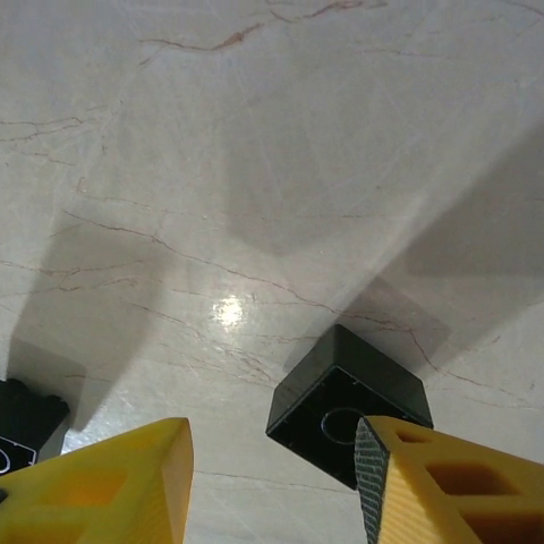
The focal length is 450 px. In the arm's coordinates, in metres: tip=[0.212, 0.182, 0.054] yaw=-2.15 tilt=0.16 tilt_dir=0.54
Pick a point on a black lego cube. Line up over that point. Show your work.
Black lego cube: pixel (345, 380)
Going straight down, the gripper lands at: (295, 334)
Gap right in the picture ≈ 0.015 m
Gap up in the picture ≈ 0.001 m
Picture right, in the arm's axes = (cos(yaw), sin(yaw)) = (cos(-2.15), sin(-2.15)) = (-0.547, -0.837)
Picture up, in the arm's axes = (-sin(yaw), cos(yaw)) = (0.837, -0.547)
Move = gap right × picture right + gap up × picture up = 0.015 × (-0.547, -0.837) + 0.001 × (0.837, -0.547) = (-0.007, -0.013) m
Target = tip + move = (0.212, 0.182) + (-0.007, -0.013) = (0.205, 0.169) m
Distance to move = √((-0.007)² + (-0.013)²) = 0.015 m
Lined up before the move (within 0.02 m)? 0.015 < 0.02, so yes
